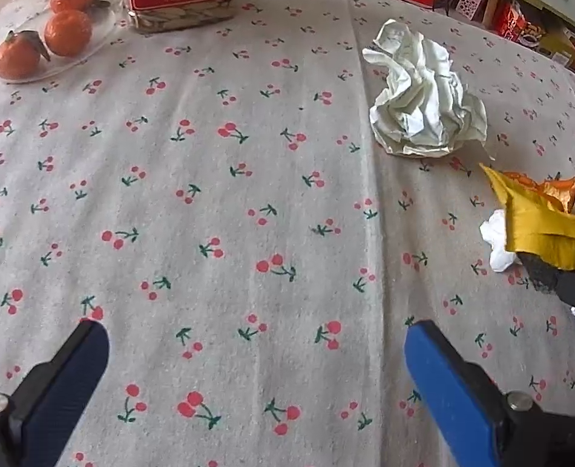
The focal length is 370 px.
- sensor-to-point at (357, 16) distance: 29 centimetres.
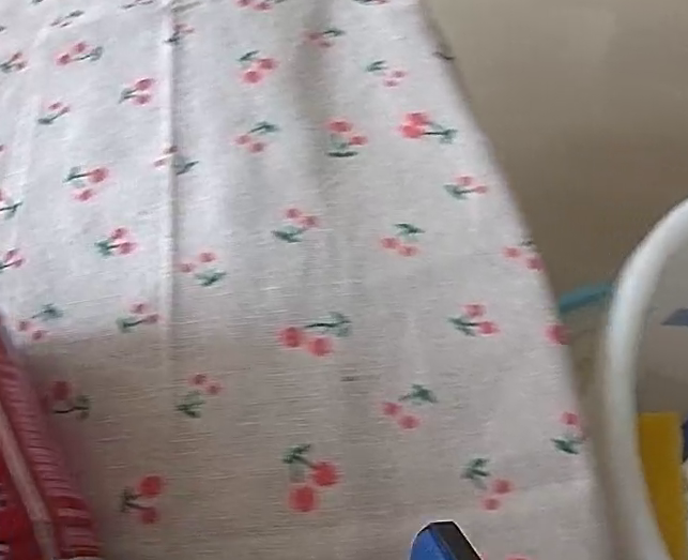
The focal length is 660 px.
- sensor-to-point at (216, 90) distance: 23 centimetres.
